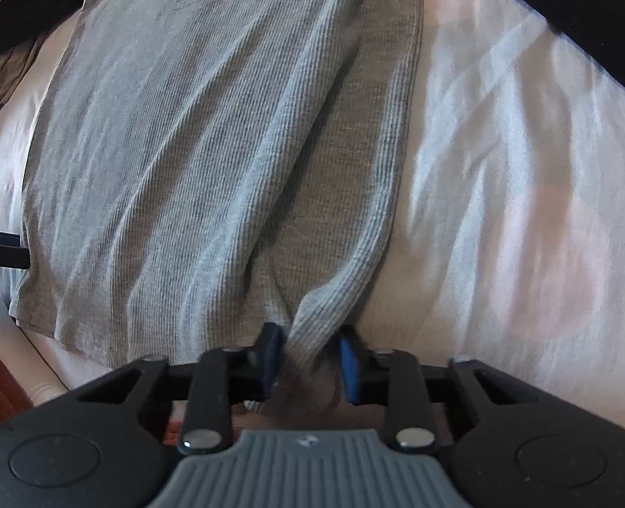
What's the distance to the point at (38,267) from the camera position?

Approx. 25.1 cm.

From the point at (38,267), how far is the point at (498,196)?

Approx. 34.2 cm.

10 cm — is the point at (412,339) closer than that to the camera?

No.

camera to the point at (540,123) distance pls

Approx. 14.6 cm.

